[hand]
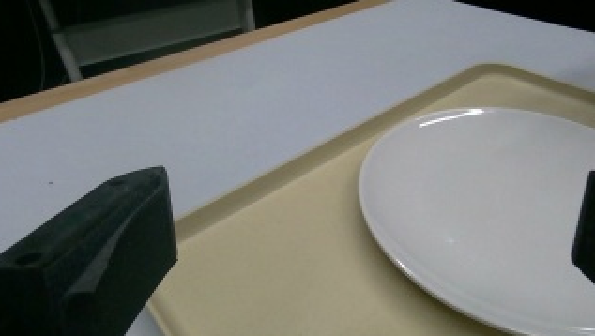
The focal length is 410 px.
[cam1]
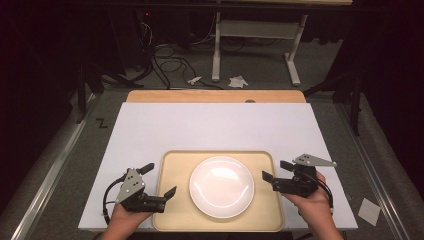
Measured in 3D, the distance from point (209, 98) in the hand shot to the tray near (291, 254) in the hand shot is 0.22 m.
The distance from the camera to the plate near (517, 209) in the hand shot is 0.25 m.
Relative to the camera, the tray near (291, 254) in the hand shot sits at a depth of 0.24 m.
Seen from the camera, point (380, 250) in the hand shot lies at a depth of 0.23 m.
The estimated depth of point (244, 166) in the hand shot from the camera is 0.31 m.
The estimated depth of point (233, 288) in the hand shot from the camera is 0.22 m.
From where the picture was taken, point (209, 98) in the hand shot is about 0.40 m away.
